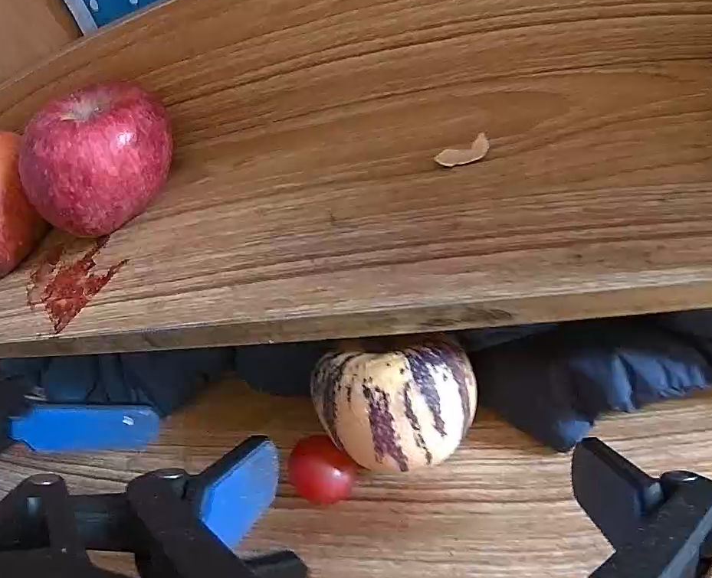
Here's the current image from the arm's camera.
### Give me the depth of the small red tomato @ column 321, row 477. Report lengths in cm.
roughly 18.2 centimetres

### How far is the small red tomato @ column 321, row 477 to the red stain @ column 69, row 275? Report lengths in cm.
roughly 13.6 centimetres

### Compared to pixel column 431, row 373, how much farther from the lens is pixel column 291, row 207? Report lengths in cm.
roughly 3.0 centimetres

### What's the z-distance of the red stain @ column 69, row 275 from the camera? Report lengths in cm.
roughly 22.3 centimetres

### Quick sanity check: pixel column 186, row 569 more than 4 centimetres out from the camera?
yes

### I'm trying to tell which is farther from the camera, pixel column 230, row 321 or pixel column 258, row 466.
pixel column 230, row 321

